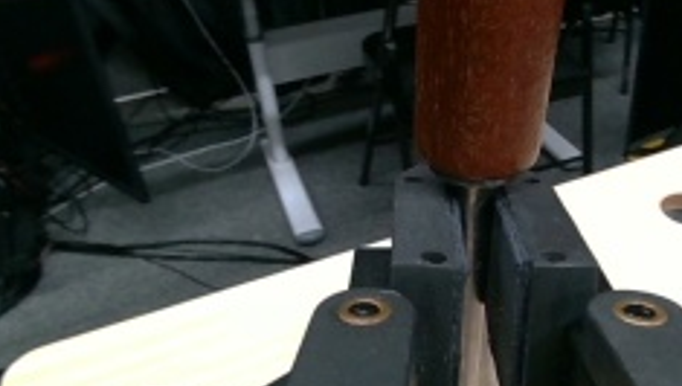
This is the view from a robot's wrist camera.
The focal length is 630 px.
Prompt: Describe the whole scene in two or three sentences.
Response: A gripper's black jaws are closed around the metal shaft of something with a thick reddish-brown handle. Below it is a pale tabletop with a rounded corner. Beyond the table, a grey floor holds dark cables, a pale furniture leg and some dark chair legs.

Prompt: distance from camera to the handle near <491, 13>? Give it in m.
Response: About 0.08m from the camera.

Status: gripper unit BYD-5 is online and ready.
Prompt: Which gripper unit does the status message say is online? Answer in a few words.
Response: Unit BYD-5

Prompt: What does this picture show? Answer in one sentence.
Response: It shows a gripper holding a reddish-brown-handled object by its metal shaft above a pale tabletop, with cables and furniture legs behind.

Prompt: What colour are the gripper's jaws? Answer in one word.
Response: Black

